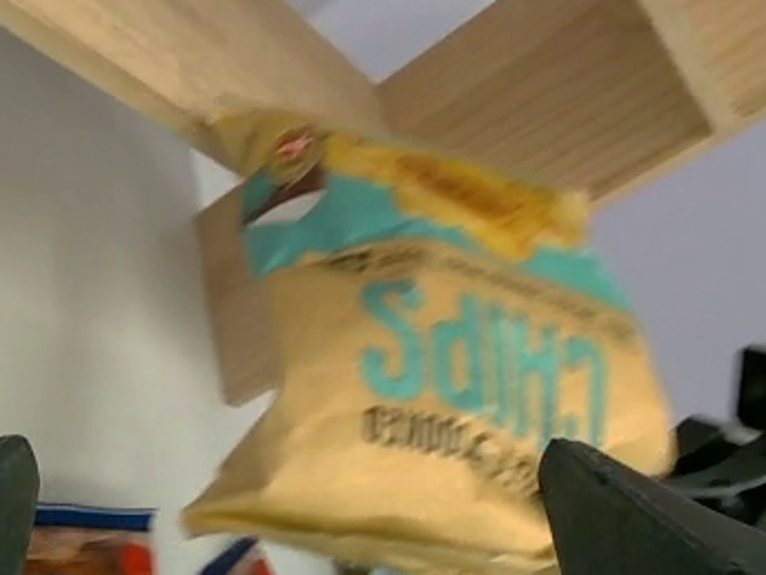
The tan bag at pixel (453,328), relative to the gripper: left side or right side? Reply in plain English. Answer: Easy: right.
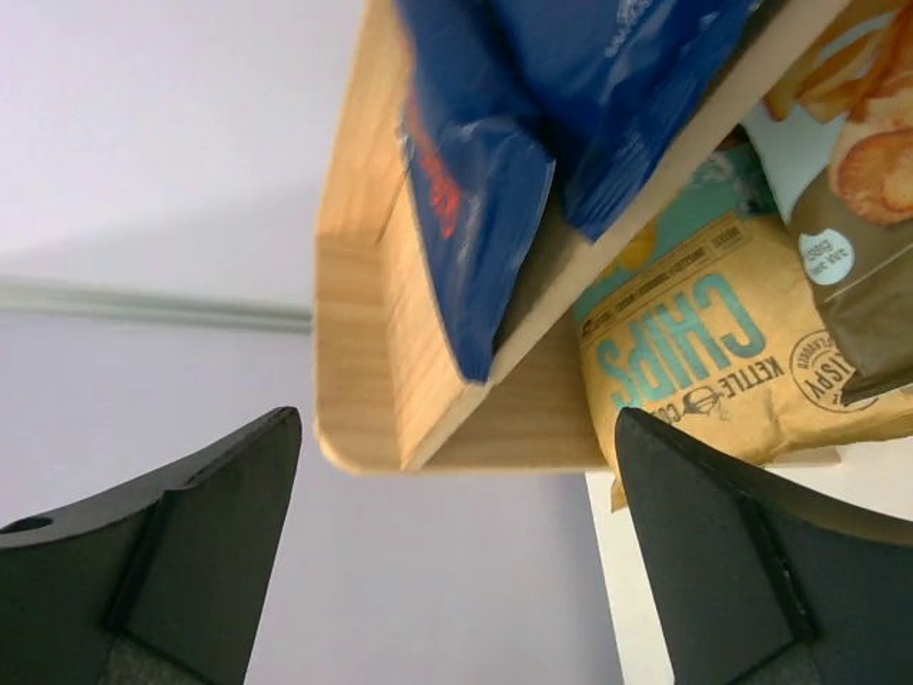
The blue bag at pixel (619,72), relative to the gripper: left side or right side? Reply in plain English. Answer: Easy: right.
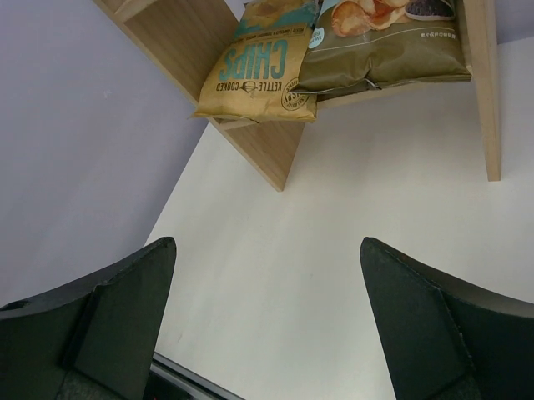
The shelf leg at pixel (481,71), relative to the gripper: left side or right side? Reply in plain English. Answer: Easy: right.
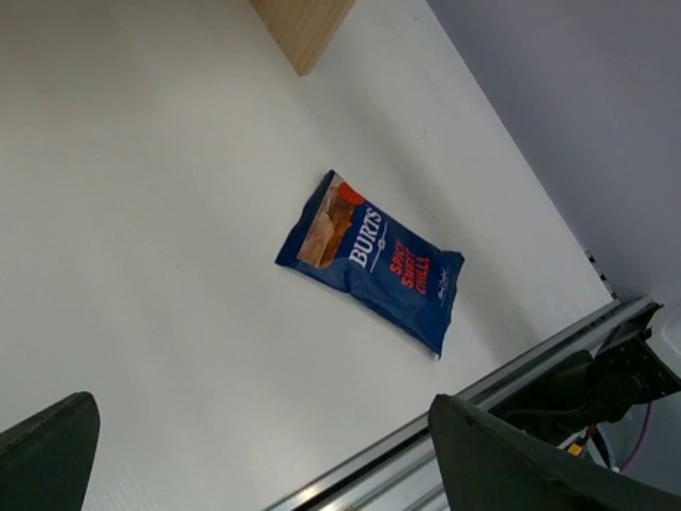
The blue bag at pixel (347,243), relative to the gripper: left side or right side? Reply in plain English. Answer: Easy: right.
